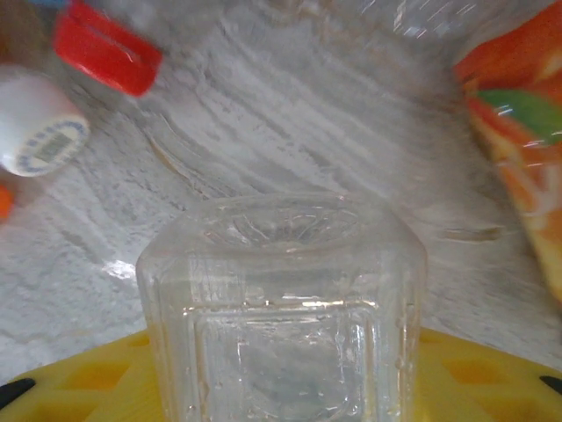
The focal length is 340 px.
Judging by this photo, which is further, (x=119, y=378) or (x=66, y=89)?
(x=66, y=89)

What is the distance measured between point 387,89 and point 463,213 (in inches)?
2.39

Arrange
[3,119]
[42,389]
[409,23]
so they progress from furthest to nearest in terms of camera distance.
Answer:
[409,23], [3,119], [42,389]

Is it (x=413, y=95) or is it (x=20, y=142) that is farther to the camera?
(x=413, y=95)

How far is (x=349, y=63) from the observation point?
138 millimetres

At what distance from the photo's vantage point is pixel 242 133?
0.472 feet

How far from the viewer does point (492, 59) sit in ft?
0.317

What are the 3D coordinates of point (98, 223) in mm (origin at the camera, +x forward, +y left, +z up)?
(152, 82, -6)

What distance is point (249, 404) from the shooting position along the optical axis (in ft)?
0.223

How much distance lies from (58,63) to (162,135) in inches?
2.08

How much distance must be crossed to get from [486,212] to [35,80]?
17.4 centimetres

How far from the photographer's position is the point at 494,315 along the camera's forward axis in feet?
0.491

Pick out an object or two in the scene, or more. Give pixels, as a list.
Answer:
- clear ribbed plastic bottle (281, 290)

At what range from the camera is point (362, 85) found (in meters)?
0.139

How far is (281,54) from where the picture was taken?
13.9 centimetres

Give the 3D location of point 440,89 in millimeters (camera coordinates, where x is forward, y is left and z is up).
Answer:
(137, -64, 49)

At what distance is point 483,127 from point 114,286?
163 millimetres

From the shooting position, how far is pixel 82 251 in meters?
0.155
